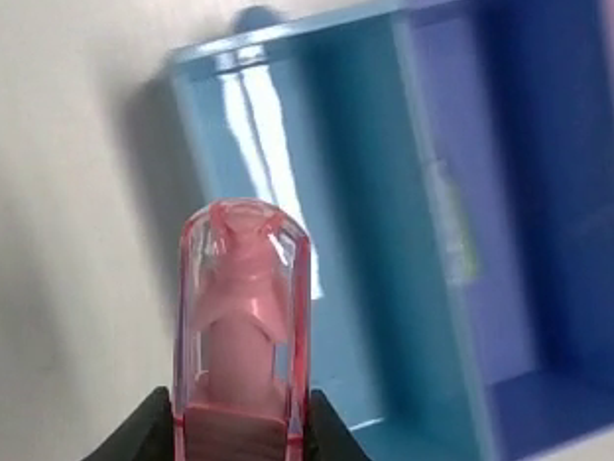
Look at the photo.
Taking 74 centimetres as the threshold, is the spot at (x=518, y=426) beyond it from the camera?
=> nope
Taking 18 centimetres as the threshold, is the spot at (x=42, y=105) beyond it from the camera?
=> yep
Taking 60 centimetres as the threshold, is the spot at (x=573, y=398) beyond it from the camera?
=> nope
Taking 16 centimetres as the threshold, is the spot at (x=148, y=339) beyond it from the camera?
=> yep
